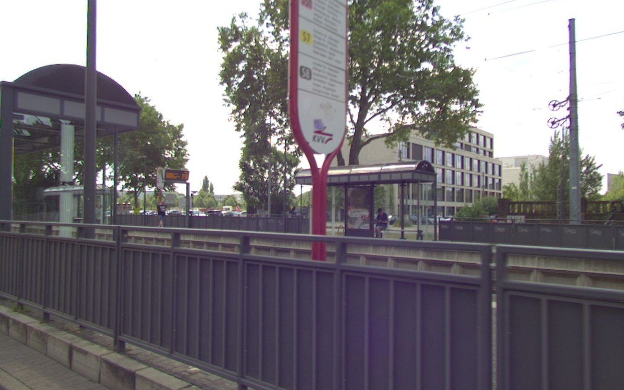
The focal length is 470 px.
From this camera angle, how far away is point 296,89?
251 cm

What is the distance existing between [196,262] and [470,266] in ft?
24.3

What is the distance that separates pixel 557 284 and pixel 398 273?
3789 millimetres

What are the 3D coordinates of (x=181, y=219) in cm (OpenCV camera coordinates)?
(-797, 144, 2827)

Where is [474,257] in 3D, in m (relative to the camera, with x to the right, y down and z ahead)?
(4.30, 1.61, 12.63)

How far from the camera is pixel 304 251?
1628 cm

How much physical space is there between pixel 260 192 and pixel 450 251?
40.7 metres

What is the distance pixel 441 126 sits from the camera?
33857mm

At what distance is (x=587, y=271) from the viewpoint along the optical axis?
35.8ft

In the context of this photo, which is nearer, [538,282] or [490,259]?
[538,282]

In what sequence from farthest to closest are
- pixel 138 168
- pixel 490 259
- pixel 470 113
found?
pixel 138 168
pixel 470 113
pixel 490 259

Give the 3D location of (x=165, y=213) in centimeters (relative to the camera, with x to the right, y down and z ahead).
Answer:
(-835, 102, 2634)

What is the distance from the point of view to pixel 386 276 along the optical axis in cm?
1276

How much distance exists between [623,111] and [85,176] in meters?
23.9

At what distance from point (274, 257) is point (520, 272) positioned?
8.42m

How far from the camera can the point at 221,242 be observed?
62.9 feet

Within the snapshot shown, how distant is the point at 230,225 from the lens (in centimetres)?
2534

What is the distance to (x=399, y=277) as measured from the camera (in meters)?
12.5

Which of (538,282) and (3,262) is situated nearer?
(3,262)

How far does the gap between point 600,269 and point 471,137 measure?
81.5 ft

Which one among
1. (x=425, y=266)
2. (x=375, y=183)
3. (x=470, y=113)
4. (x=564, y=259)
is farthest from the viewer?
(x=470, y=113)

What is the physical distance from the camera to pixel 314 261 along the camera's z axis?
15.9 meters

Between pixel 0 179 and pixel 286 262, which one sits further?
pixel 286 262
